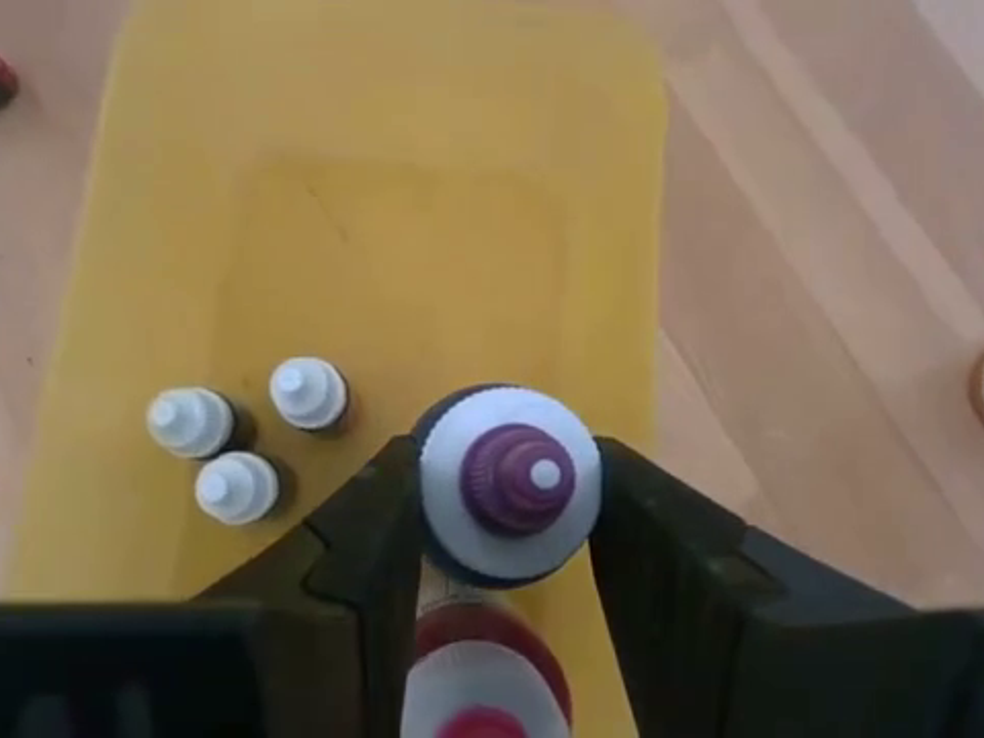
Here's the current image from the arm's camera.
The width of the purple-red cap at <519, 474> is 1.5 cm.
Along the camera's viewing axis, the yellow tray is 20.9 cm out.
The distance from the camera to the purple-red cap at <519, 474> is 8.6 cm.
